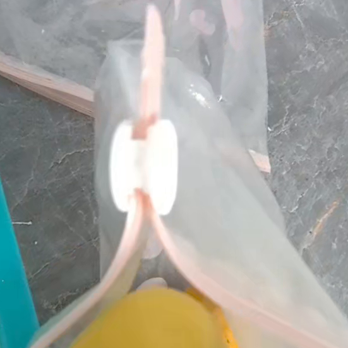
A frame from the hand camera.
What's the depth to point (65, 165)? Approximately 27.3 centimetres.
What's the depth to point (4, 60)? Approximately 26.0 centimetres.
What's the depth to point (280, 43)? Approximately 42.9 centimetres.
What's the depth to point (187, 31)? Approximately 35.9 centimetres.
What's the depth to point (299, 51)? Approximately 44.5 centimetres.
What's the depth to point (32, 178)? Approximately 25.9 centimetres.
